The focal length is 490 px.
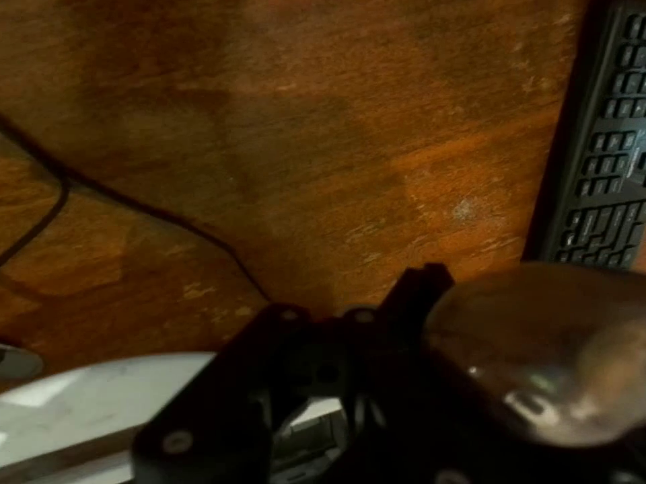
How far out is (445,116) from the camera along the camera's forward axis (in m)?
0.351

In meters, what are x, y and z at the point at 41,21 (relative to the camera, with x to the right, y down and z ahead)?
(-0.138, -0.109, 0.244)

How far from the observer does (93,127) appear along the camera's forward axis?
27.2 centimetres

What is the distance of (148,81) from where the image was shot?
27.2 centimetres

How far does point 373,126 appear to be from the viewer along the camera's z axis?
0.334 m

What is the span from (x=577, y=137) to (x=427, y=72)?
0.457 feet

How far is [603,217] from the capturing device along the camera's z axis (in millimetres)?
427

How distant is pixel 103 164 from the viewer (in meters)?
0.282

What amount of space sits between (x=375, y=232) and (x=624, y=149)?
217 mm

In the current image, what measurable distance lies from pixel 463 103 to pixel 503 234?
128 millimetres

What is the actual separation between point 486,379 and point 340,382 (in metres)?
0.037

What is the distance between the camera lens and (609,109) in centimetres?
37.2

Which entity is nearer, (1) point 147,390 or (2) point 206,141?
(2) point 206,141

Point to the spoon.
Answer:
(564,353)

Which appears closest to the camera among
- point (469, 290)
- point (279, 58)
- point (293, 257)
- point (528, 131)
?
point (469, 290)

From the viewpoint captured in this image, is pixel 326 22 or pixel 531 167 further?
pixel 531 167

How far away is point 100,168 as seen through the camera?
0.927 feet

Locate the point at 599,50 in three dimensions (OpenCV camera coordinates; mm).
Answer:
(199, -139, 356)
